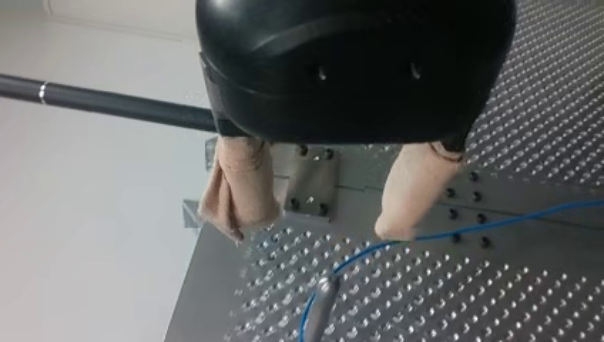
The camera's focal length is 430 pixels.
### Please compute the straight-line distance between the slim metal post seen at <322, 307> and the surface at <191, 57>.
about 165.2 cm

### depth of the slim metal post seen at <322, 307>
about 23.9 cm

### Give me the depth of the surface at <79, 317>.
about 100.1 cm

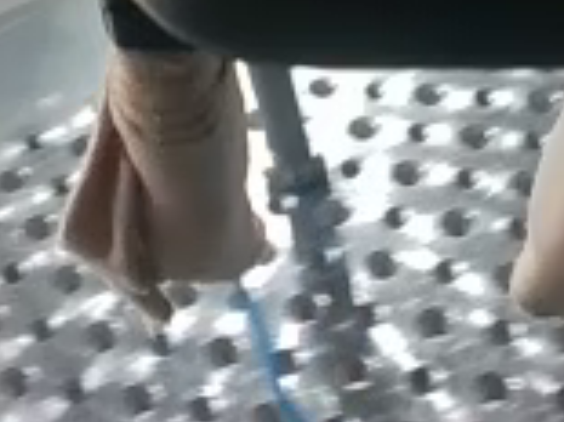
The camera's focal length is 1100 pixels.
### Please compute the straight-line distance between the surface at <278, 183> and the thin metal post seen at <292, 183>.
about 0.4 cm

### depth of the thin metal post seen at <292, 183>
about 26.3 cm

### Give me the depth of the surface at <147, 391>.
about 23.0 cm

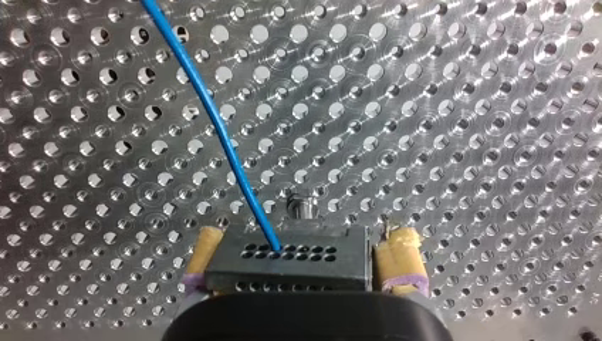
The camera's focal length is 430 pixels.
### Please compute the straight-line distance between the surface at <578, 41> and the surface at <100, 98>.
about 23.8 cm

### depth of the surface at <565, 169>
about 24.1 cm

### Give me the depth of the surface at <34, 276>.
about 26.6 cm

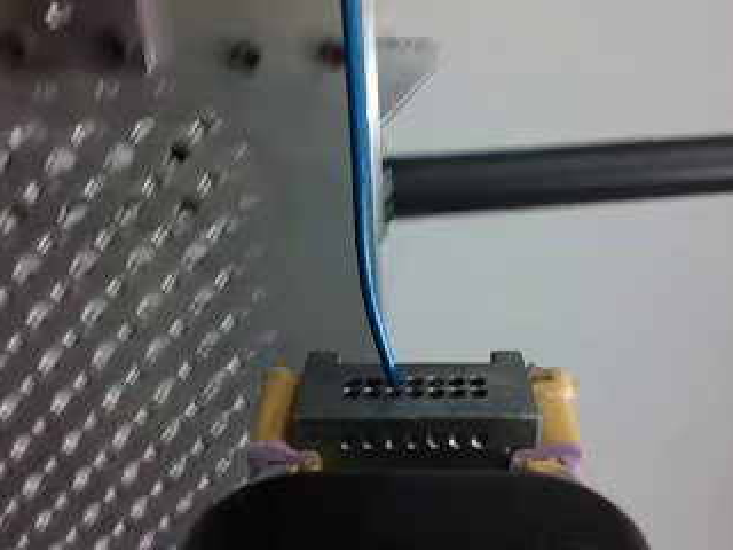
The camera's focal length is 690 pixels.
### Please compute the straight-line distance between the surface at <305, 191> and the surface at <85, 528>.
about 18.1 cm

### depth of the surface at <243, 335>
about 28.4 cm

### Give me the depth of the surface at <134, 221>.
about 26.0 cm

